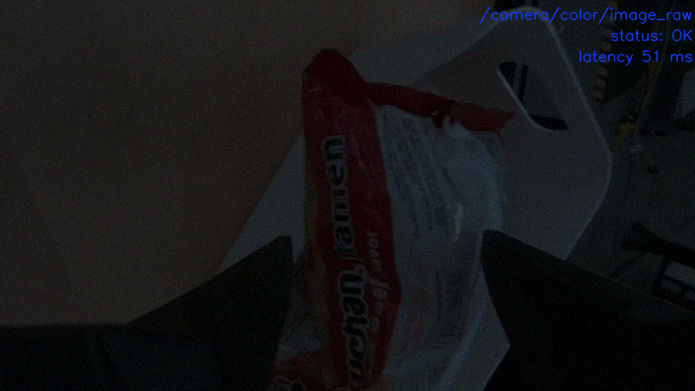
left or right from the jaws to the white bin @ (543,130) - right
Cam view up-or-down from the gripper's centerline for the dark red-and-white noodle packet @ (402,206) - up
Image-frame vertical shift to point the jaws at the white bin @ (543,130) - up
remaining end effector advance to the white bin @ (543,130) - 8.1 cm
